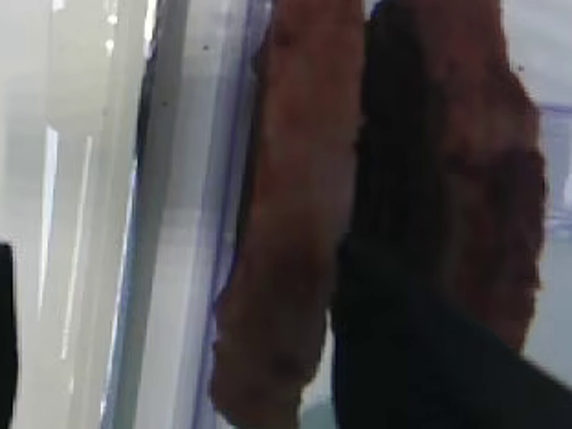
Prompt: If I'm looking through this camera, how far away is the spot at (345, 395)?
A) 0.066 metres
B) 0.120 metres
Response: B)

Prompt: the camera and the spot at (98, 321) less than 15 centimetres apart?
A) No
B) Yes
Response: A)

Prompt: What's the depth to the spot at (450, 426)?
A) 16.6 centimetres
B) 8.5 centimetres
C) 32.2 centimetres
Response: B)

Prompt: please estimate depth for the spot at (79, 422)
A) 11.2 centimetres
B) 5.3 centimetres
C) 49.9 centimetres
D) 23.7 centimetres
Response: D)

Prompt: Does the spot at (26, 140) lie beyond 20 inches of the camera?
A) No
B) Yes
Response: A)

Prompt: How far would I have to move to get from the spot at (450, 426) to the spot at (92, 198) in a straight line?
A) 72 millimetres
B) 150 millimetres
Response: B)

